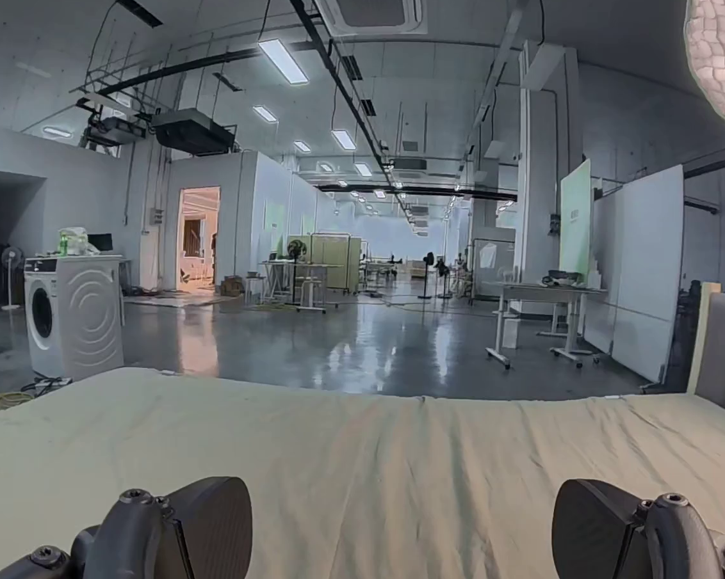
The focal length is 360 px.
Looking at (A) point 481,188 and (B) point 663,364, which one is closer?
(B) point 663,364

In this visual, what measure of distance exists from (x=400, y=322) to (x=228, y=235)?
162.66 inches

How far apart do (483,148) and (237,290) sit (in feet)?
18.725

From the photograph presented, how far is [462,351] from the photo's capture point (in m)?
3.551

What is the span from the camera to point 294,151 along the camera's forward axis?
310.21 inches

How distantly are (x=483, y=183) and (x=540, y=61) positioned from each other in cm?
368.6

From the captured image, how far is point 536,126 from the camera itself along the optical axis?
545.3 cm

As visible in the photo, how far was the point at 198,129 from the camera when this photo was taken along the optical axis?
614.4 centimetres

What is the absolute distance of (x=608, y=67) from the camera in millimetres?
5027

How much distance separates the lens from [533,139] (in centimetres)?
548.6

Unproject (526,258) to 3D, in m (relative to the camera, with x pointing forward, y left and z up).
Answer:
(5.592, -2.673, 0.538)

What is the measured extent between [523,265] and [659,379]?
3695 mm

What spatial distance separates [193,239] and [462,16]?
21.854 feet

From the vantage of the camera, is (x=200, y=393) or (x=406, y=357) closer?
(x=200, y=393)

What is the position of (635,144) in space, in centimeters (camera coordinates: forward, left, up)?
(597.9, -570.6, 326.6)

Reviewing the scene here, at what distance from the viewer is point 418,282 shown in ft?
23.031

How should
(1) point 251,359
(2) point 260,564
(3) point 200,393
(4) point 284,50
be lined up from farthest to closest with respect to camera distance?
(4) point 284,50 → (1) point 251,359 → (3) point 200,393 → (2) point 260,564

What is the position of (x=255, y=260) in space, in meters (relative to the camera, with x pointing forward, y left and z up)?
(7.068, 2.114, 0.583)

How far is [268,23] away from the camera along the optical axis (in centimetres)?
425.3

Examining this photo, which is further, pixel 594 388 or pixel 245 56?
pixel 245 56

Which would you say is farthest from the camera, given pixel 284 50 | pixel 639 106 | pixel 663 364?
pixel 639 106

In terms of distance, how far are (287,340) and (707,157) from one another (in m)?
9.180

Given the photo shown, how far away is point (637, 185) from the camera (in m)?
2.648
